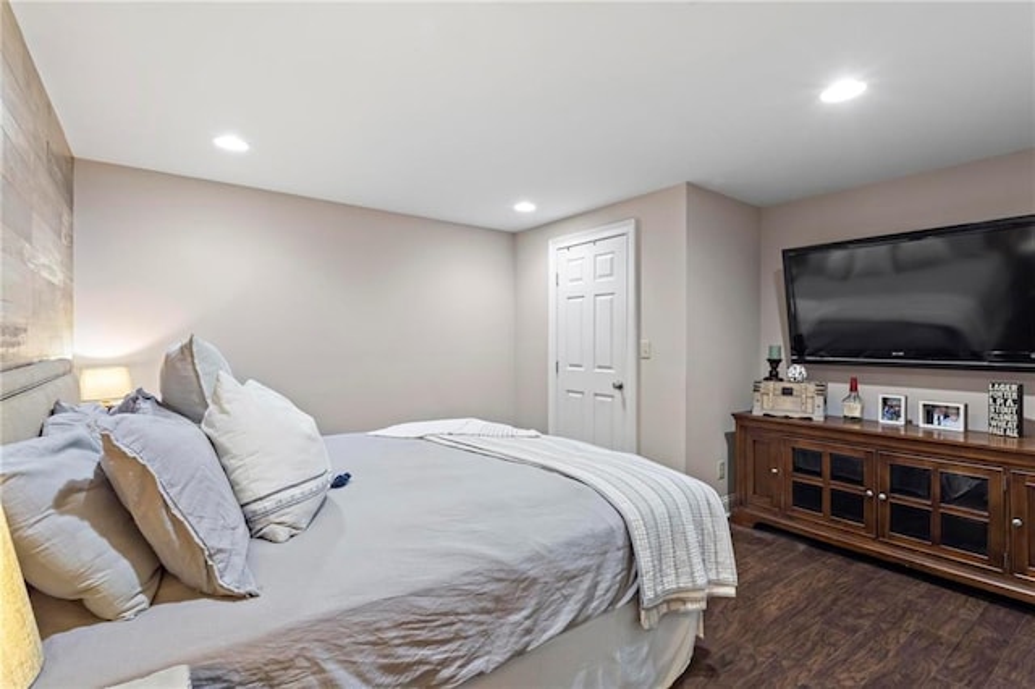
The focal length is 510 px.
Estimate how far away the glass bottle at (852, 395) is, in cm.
334.6
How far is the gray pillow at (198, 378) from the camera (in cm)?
164.1
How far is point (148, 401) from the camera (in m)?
1.615
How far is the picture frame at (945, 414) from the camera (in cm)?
299.6
